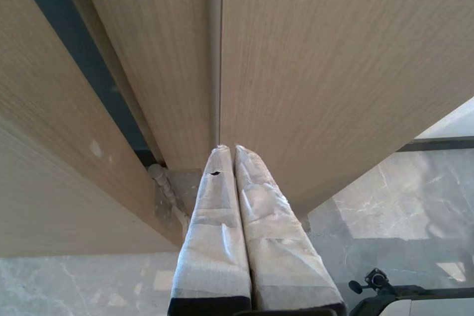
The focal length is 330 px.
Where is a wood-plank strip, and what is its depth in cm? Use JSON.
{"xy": [354, 63], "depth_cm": 18.9}
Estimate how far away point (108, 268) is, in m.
0.685
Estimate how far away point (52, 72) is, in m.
0.149
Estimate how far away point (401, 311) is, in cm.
41.4
